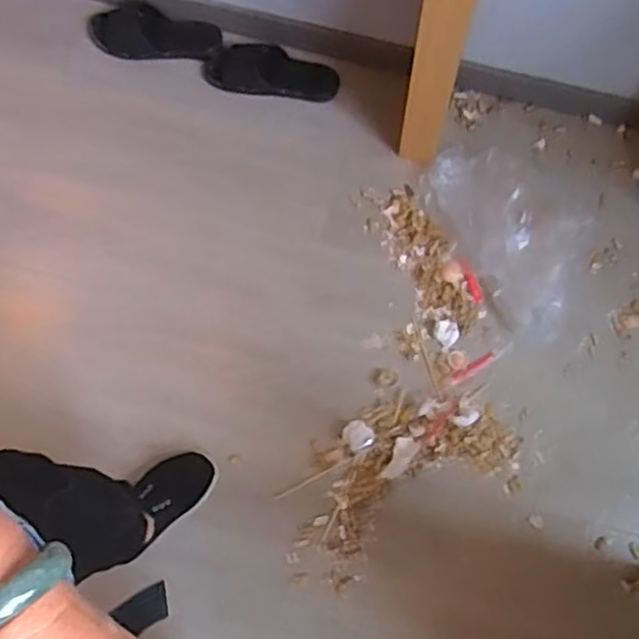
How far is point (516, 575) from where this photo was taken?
108.4 cm

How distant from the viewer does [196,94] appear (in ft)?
4.746

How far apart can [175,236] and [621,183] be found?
2.790 ft

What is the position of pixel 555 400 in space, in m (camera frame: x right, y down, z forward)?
(0.400, 0.138, 1.151)

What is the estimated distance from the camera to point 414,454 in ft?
3.802

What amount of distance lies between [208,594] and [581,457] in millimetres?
663

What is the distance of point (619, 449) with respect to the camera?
43.84 inches

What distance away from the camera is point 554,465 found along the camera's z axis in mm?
1127

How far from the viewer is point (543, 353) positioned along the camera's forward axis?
1171 millimetres

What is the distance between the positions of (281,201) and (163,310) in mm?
315

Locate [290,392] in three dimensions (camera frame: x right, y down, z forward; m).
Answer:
(-0.053, 0.134, 1.260)

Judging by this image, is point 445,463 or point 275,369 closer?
point 445,463

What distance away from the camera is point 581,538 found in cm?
108.2

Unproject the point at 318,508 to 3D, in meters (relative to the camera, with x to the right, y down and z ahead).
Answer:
(-0.001, 0.324, 1.168)

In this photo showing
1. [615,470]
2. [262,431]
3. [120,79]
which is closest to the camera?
[615,470]

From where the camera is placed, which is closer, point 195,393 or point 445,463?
point 445,463

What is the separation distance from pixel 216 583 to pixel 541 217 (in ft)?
2.799

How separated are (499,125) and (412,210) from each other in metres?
0.223

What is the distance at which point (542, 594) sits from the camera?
106.4cm

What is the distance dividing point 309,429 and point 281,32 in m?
0.800

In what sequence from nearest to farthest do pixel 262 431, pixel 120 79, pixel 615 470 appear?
1. pixel 615 470
2. pixel 262 431
3. pixel 120 79

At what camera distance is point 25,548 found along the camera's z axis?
12.67 inches

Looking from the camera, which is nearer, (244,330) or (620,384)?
(620,384)
